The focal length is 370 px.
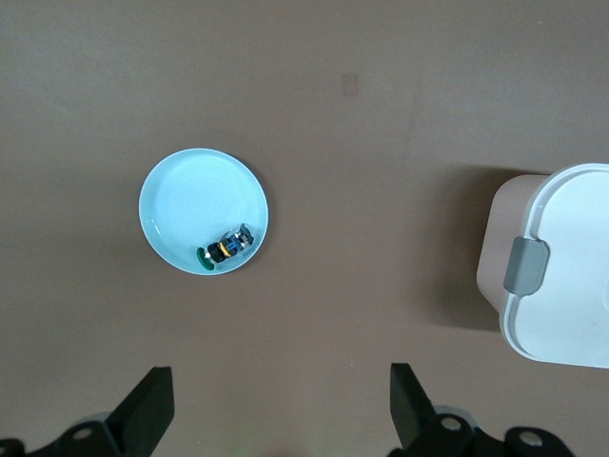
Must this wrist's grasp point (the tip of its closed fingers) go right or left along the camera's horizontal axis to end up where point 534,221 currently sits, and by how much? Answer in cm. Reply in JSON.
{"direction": "right", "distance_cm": 26.2}

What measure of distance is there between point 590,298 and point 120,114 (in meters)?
0.645

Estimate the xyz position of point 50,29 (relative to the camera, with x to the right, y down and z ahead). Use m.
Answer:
(-0.342, -0.272, 0.489)

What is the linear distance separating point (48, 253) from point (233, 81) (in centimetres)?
38.7

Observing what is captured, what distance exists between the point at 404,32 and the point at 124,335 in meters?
0.620

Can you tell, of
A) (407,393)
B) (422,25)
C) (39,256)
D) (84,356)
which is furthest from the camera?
(84,356)

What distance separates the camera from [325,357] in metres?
0.607

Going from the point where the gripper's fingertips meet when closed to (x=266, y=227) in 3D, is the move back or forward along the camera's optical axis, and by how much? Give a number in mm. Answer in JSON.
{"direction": "forward", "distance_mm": 374}

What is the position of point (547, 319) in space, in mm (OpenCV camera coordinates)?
(283, 102, 431)

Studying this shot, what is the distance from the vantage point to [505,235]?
1.536 ft

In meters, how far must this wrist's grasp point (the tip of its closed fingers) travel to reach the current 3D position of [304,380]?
0.489

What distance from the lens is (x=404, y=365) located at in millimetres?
145

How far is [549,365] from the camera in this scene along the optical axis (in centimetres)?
60.9

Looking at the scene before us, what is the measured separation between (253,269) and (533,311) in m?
0.377

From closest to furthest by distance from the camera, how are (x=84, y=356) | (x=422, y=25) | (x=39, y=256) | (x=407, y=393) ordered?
(x=407, y=393), (x=422, y=25), (x=39, y=256), (x=84, y=356)

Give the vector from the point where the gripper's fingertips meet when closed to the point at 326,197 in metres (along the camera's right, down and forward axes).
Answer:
(0.039, -0.114, 0.379)

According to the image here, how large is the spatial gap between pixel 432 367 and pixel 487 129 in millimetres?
386

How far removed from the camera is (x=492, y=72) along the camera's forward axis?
1.647ft

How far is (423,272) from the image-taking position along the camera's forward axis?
1.876 feet

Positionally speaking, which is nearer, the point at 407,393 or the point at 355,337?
the point at 407,393

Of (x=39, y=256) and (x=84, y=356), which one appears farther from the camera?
(x=84, y=356)

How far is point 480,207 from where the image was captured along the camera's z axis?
0.547 metres

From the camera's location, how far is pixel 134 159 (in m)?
0.529

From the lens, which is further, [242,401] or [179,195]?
[242,401]

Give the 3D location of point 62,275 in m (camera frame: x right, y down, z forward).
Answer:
(-0.383, 0.067, 0.571)

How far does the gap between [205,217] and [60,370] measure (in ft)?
1.217

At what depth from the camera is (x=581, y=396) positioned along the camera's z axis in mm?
626
